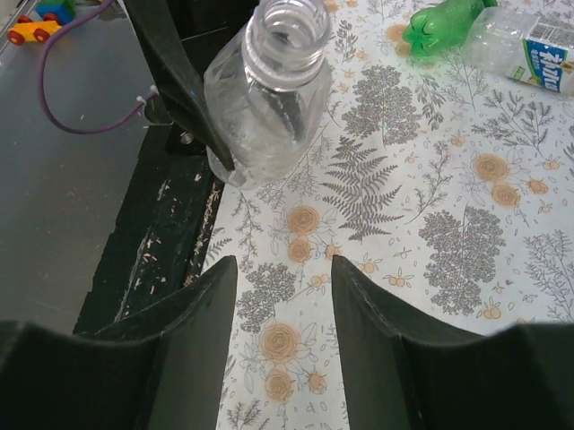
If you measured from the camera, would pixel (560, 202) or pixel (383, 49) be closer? Pixel (560, 202).
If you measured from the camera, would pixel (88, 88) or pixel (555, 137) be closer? Pixel (555, 137).
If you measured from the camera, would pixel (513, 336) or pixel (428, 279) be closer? Pixel (513, 336).
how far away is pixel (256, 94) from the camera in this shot Roughly 14.3 centimeters.
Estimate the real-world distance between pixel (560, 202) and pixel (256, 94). Roughly 40.9 centimeters.
